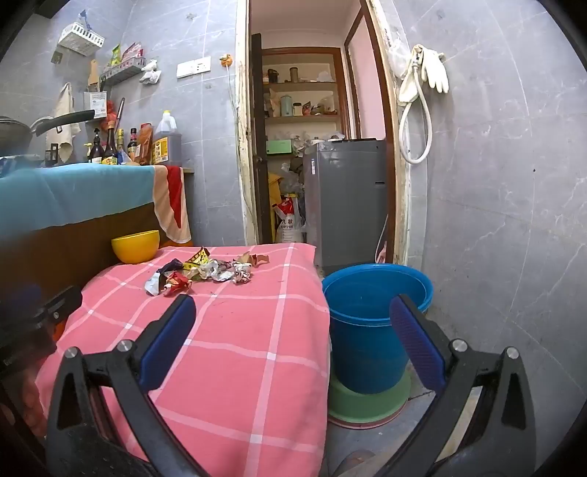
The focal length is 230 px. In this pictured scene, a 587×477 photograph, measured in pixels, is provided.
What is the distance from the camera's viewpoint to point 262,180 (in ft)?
5.569

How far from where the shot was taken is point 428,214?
3.015ft

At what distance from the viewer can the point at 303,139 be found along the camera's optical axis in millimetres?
2031

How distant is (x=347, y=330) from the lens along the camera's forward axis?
1.275 feet

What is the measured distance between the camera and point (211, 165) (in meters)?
0.884

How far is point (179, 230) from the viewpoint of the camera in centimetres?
74.8

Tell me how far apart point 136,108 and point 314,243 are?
1.385m

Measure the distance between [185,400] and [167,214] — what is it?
0.661m

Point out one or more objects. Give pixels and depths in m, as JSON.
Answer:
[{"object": "blue bucket", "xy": [367, 330], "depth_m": 0.365}, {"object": "pink cloth", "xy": [228, 349], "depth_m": 0.219}]

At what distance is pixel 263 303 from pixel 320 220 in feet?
3.541

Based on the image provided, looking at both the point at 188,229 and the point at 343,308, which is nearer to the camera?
the point at 343,308

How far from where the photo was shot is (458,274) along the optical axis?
2.293 feet

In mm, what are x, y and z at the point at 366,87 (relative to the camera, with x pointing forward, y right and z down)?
(1472, 627, -1182)

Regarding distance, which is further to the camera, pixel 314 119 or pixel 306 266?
pixel 314 119

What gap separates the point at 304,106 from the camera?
1.992 meters

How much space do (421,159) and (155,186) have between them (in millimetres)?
1002

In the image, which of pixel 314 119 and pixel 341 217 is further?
pixel 314 119

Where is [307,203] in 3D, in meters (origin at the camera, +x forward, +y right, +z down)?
(1.690, 0.134, -0.222)
